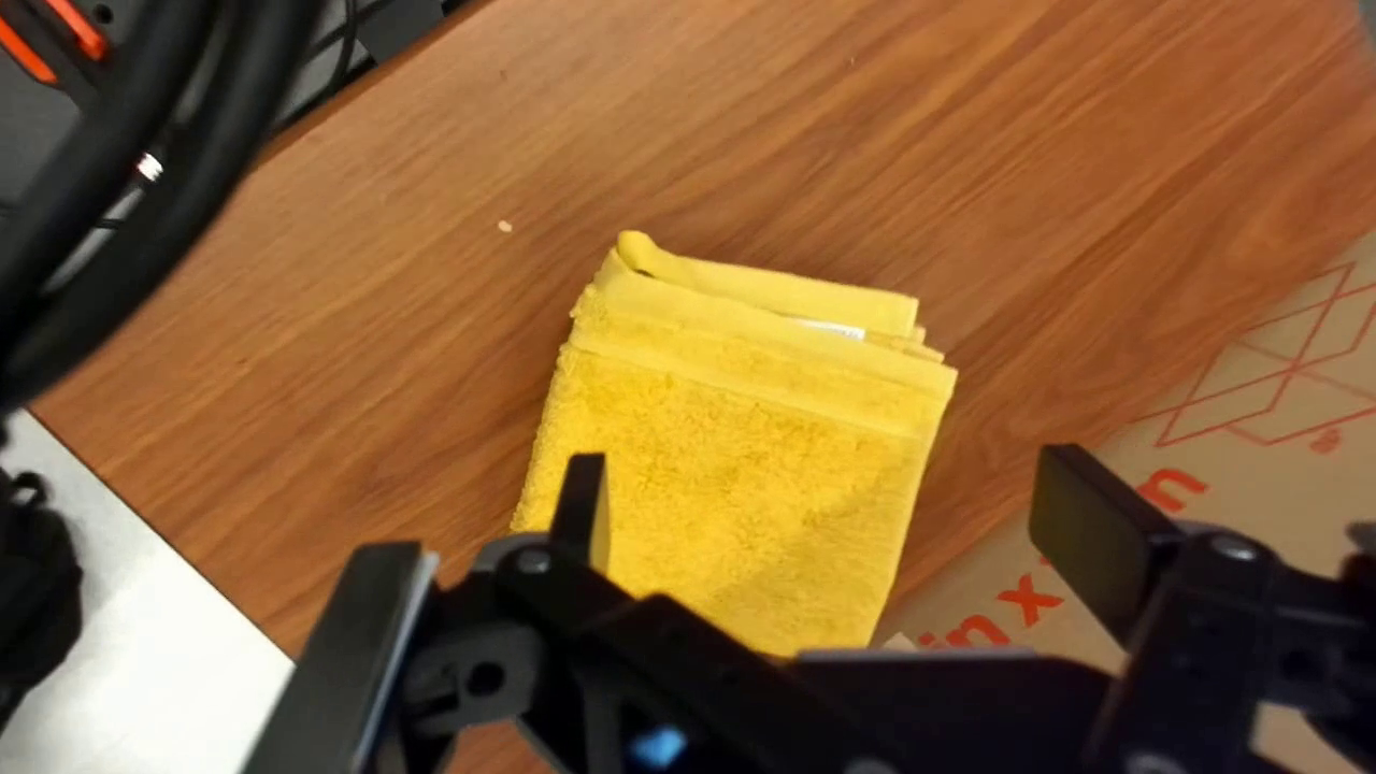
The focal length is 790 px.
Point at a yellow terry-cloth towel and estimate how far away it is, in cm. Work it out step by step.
Pixel: (741, 463)
Opposite edges: (550, 385), (916, 499)
Span in pixels = √((916 − 550)² + (499 − 385)²) = 383 px
Physical span ≈ 17.8 cm
Depth = focal length × physical span ÷ span in pixels = 790 × 17.8 ÷ 383 = 36.7 cm
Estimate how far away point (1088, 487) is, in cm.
14.1
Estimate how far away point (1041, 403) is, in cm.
40.4
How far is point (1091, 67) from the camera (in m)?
0.375
